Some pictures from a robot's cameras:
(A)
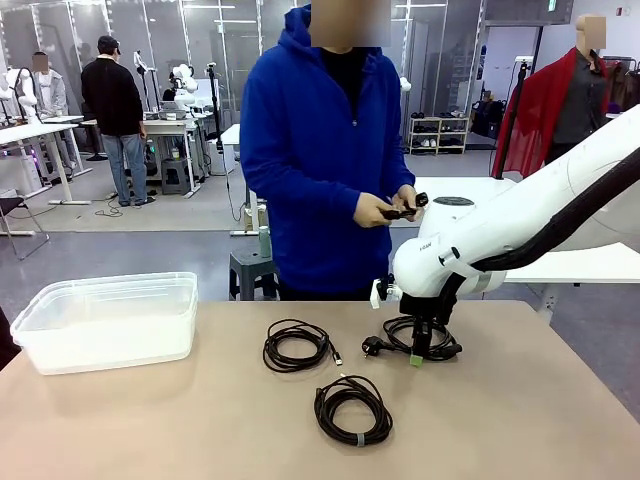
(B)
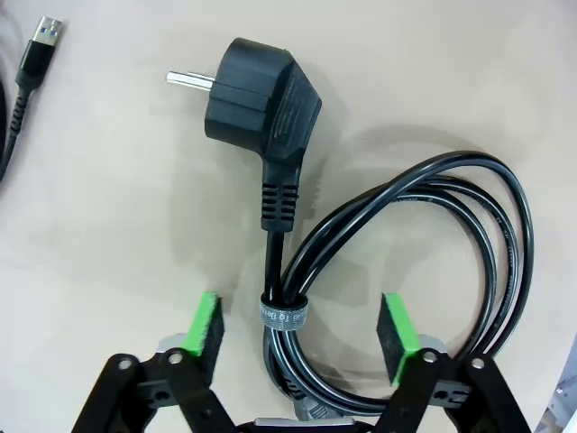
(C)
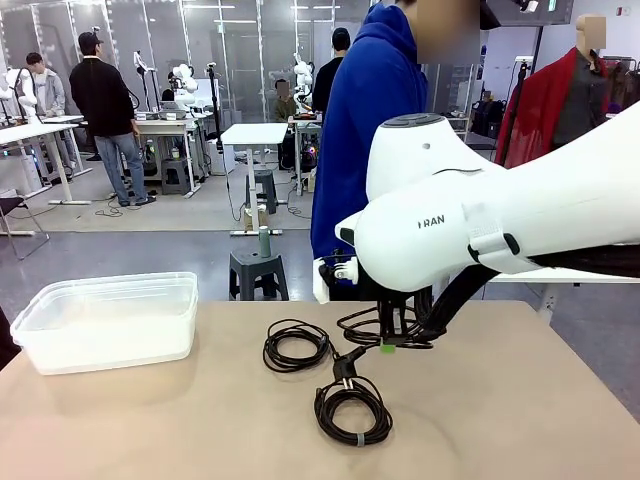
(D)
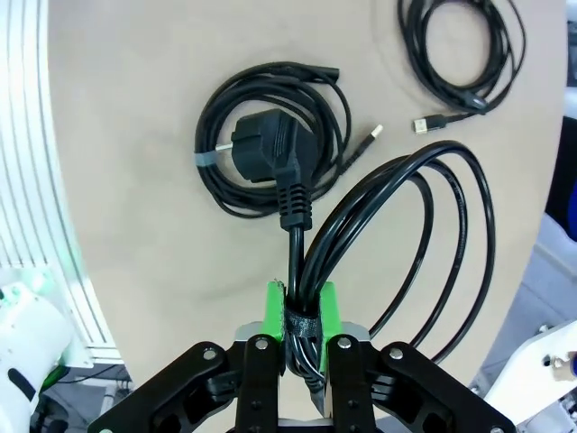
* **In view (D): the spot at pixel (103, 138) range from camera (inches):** 10
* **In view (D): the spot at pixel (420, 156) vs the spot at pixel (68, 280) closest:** spot at pixel (420, 156)
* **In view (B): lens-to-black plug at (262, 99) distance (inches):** 4
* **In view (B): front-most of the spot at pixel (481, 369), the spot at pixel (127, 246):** spot at pixel (481, 369)
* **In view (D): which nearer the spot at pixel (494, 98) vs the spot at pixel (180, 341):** spot at pixel (494, 98)
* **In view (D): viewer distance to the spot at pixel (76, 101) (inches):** 9
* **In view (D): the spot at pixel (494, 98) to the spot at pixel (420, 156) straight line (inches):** 9
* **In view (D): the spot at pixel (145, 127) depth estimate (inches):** 10
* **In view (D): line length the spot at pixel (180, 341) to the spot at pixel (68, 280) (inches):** 10
